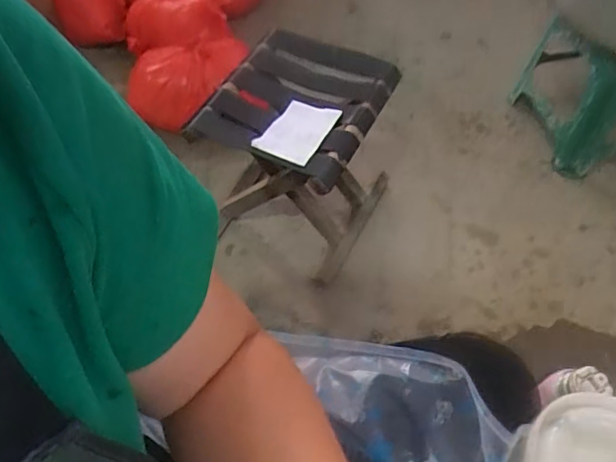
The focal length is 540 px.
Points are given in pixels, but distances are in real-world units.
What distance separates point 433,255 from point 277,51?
50.7 centimetres

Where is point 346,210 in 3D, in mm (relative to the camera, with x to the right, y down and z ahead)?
(80, -43, 1112)

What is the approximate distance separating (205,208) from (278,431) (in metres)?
0.128

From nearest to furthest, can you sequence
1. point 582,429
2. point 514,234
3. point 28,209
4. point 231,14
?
1. point 28,209
2. point 582,429
3. point 514,234
4. point 231,14

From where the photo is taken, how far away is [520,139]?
122.8cm

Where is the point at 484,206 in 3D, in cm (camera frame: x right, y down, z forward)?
(40.5, -5.7, 125.0)

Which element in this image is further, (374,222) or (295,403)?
(374,222)

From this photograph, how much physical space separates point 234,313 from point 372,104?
0.655 meters

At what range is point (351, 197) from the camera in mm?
1117

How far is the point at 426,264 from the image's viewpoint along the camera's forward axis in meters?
1.098

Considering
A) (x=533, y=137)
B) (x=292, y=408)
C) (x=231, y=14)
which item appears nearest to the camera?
(x=292, y=408)

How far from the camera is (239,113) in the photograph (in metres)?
0.921

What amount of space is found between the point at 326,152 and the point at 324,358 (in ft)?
1.374

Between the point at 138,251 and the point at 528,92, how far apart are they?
1.160 m

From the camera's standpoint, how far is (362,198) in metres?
1.110

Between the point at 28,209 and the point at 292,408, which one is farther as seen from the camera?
the point at 292,408

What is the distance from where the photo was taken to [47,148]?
185 mm

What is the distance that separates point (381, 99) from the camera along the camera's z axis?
35.63 inches

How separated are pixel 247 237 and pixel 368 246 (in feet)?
0.820

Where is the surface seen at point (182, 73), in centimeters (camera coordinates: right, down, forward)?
(-30.4, -38.2, 131.8)

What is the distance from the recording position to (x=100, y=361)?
216 mm

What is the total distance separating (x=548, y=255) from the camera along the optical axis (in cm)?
106.9

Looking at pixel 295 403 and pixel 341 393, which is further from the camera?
pixel 341 393
